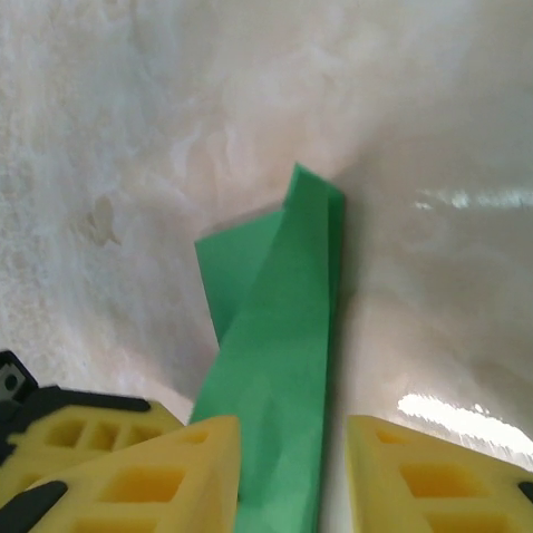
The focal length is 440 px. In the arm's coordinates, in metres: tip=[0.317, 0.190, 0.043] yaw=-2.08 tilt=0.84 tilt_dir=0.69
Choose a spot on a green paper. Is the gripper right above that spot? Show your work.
Green paper: pixel (270, 270)
Spot straight below the gripper: (384, 387)
Offset right in the picture ≈ -0.018 m
Offset up in the picture ≈ 0.032 m
Picture right, in the arm's axes = (cos(yaw), sin(yaw)) = (cos(-2.08), sin(-2.08)) = (-0.487, -0.873)
Picture up, in the arm's axes = (-sin(yaw), cos(yaw)) = (0.873, -0.487)
Move = offset right × picture right + offset up × picture up = -0.018 × (-0.487, -0.873) + 0.032 × (0.873, -0.487) = (0.037, 0.000) m
Target = tip + move = (0.317, 0.190) + (0.037, 0.000) = (0.354, 0.190) m
Length of the move = √(0.037² + 0.000²) = 0.037 m
Lined up (within 0.02 m)? 0.037 ≥ 0.02, so no
